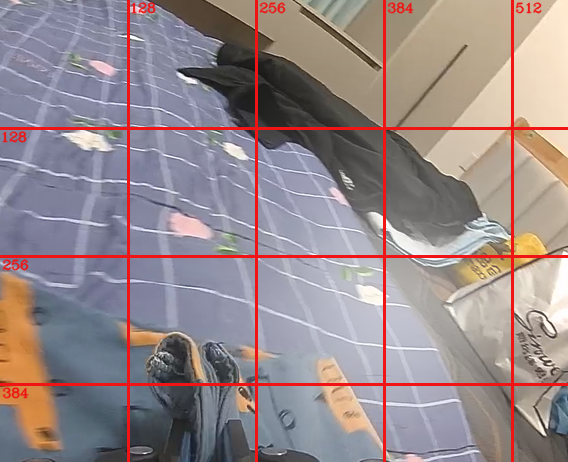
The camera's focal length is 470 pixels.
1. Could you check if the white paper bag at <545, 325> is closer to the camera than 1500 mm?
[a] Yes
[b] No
[a] Yes
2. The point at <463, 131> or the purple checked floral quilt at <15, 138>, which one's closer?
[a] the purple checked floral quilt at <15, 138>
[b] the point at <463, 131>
[a] the purple checked floral quilt at <15, 138>
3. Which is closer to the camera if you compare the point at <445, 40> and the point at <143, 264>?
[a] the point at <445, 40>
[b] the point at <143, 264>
[b] the point at <143, 264>
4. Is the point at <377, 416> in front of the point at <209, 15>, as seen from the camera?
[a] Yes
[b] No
[a] Yes
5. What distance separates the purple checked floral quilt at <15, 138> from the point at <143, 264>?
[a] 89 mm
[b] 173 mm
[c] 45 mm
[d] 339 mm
[b] 173 mm
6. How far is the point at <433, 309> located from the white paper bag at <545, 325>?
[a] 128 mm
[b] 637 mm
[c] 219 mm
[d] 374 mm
[c] 219 mm
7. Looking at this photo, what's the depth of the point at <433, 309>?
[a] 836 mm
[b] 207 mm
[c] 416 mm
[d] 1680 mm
[a] 836 mm
